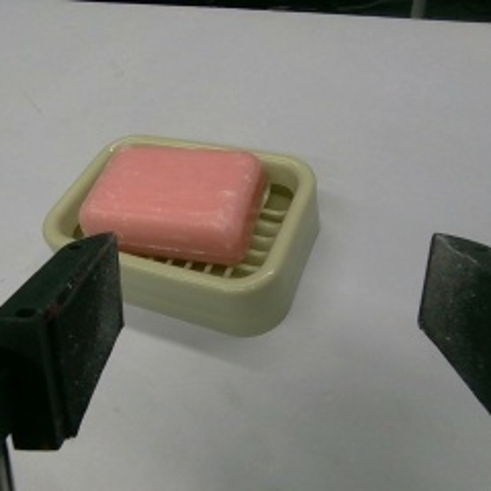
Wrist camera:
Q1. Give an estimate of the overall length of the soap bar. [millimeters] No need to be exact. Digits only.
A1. 76

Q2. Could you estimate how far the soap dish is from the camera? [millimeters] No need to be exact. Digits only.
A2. 179

